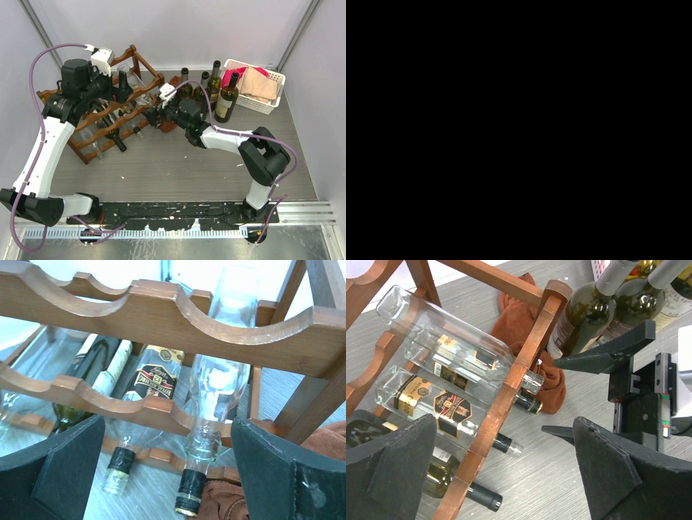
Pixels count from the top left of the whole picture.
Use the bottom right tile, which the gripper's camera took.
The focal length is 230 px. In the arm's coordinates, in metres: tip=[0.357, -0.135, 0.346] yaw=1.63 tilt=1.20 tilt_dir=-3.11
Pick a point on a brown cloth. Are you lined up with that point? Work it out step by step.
Brown cloth: pixel (516, 317)
Spot straight below the gripper: (494, 454)
Gap right in the picture: about 0.040 m
Gap up in the picture: about 0.276 m
Picture right, in the arm's axes = (cos(yaw), sin(yaw)) = (cos(1.63), sin(1.63)) = (-0.059, 0.998)
Picture up, in the arm's axes = (-sin(yaw), cos(yaw)) = (-0.998, -0.059)
Move = gap right * picture right + gap up * picture up = 0.040 * (-0.059, 0.998) + 0.276 * (-0.998, -0.059) = (-0.278, 0.024) m
Target = tip + move = (0.357, -0.135) + (-0.278, 0.024) = (0.079, -0.111) m
Distance to move = sqrt((-0.278)^2 + 0.024^2) = 0.279 m
Lined up (within 0.02 m)? 0.279 >= 0.02, so no
